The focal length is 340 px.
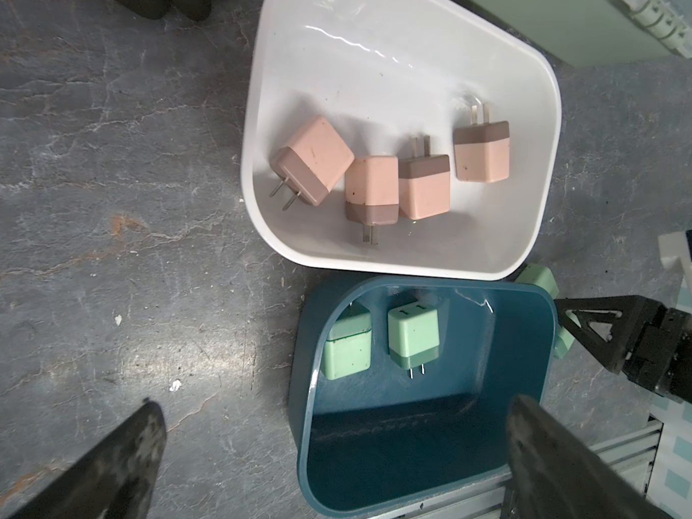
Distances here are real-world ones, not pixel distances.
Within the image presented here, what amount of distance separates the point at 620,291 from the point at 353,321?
1.408ft

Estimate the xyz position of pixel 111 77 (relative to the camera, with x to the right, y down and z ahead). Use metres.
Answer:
(-0.139, -0.101, 0.188)

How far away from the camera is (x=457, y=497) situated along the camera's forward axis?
40.4 cm

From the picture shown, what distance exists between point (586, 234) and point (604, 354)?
164 mm

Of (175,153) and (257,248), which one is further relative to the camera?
(257,248)

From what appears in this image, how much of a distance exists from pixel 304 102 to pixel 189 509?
0.299 m

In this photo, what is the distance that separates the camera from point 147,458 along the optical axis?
89 millimetres

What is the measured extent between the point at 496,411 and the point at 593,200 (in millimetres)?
264

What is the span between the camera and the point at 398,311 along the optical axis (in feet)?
0.998

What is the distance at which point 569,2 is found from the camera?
23.6cm

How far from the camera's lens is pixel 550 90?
261 mm

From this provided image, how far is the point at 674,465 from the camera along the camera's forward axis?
23.40 inches

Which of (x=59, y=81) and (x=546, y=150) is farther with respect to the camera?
(x=546, y=150)

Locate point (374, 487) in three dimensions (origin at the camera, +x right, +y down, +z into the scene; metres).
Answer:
(0.021, 0.160, 0.265)

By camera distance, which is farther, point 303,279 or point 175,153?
point 303,279

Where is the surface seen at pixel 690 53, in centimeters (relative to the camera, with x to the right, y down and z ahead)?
(25.2, -14.2, 25.1)

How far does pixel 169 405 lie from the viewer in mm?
240

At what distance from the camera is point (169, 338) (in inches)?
9.10

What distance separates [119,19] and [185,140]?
0.070 meters

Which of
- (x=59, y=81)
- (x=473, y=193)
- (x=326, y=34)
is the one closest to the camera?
(x=59, y=81)

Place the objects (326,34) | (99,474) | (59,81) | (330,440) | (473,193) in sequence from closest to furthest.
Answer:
1. (99,474)
2. (59,81)
3. (326,34)
4. (330,440)
5. (473,193)

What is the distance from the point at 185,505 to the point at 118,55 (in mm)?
296

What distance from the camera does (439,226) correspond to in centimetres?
31.3
